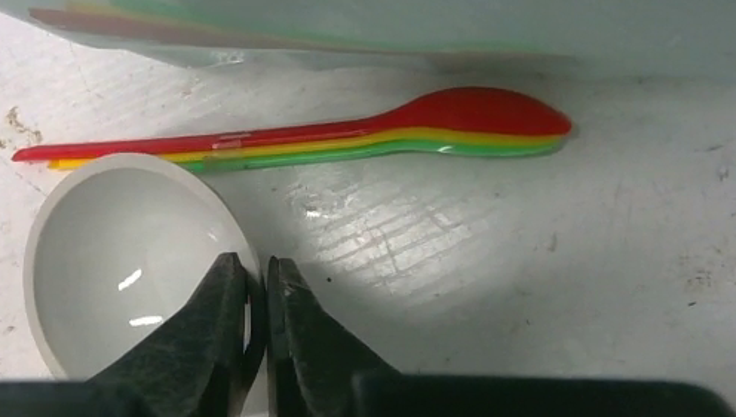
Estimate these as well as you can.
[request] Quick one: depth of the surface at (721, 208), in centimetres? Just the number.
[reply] 14.5
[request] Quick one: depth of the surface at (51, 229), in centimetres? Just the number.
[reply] 15.4
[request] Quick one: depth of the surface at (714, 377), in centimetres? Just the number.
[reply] 14.3
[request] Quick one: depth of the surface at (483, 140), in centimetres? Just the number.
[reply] 14.6
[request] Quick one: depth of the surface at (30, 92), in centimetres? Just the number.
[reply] 17.5
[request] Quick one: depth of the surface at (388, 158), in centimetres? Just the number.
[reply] 15.7
